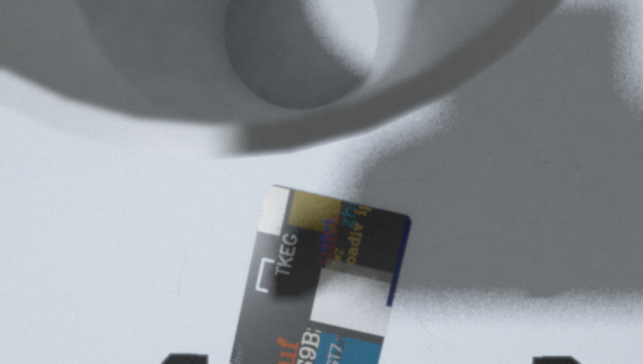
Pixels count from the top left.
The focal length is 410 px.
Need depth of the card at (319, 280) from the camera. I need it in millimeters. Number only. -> 151
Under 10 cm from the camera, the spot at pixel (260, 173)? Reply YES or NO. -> NO
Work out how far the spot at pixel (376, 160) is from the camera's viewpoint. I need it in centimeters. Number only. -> 14.8
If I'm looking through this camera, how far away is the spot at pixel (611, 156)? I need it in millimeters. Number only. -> 146
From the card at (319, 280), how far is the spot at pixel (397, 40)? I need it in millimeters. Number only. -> 87
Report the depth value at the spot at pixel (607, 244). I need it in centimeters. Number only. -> 14.8
